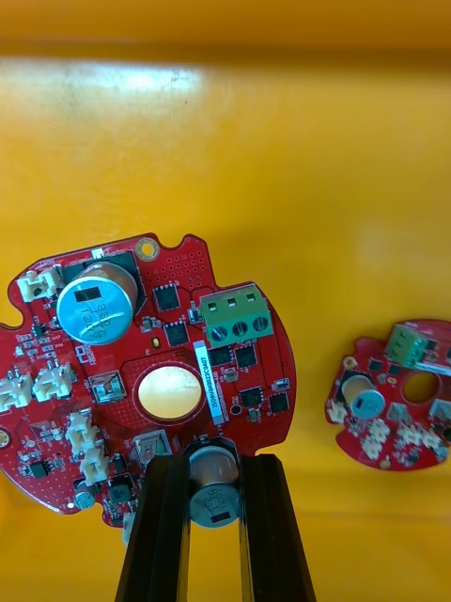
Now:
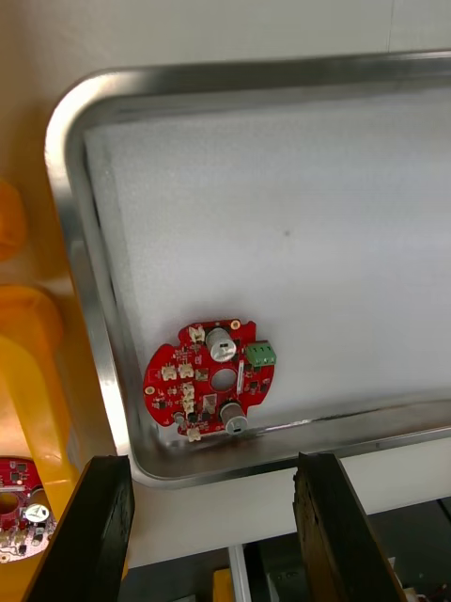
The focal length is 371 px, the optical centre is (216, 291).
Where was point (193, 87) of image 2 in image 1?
out of view
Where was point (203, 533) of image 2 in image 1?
out of view
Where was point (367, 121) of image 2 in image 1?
out of view
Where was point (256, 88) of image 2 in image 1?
out of view
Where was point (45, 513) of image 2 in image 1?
out of view
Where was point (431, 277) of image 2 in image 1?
out of view
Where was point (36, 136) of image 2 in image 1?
out of view
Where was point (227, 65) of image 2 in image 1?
out of view
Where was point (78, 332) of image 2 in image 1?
out of view
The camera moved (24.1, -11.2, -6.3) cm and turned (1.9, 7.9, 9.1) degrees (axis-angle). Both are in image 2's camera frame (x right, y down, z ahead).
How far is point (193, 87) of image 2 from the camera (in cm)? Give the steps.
In image 1: out of view, so can't triangulate
Depth ≈ 16.2 cm
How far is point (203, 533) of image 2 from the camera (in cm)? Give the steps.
In image 1: out of view, so can't triangulate
Depth ≈ 33.4 cm
